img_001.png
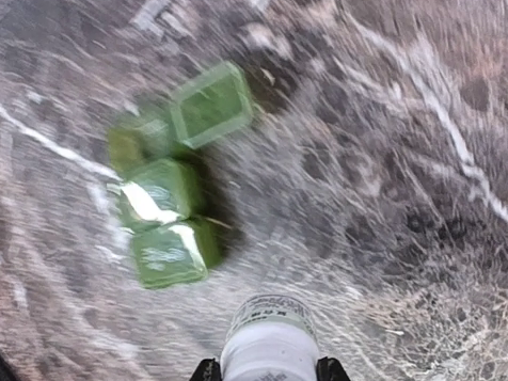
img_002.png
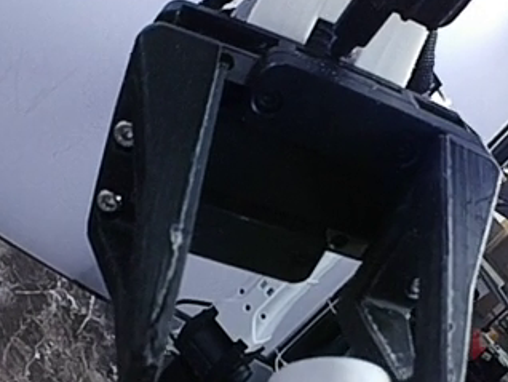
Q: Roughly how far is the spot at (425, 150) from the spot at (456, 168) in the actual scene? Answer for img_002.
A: 15 mm.
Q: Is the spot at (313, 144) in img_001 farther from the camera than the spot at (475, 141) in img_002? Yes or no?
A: Yes.
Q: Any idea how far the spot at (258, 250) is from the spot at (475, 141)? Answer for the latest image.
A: 72 mm.
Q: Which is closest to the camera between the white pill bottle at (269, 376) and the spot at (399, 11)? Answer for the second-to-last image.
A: The white pill bottle at (269, 376).
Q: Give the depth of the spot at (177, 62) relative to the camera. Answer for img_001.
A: 189 mm.
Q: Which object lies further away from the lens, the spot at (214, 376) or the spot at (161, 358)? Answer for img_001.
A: The spot at (161, 358).
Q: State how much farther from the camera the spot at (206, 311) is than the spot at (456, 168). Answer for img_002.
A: 441 mm.
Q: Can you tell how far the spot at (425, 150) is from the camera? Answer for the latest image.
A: 147 mm.
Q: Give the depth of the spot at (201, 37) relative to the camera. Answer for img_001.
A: 185 mm.
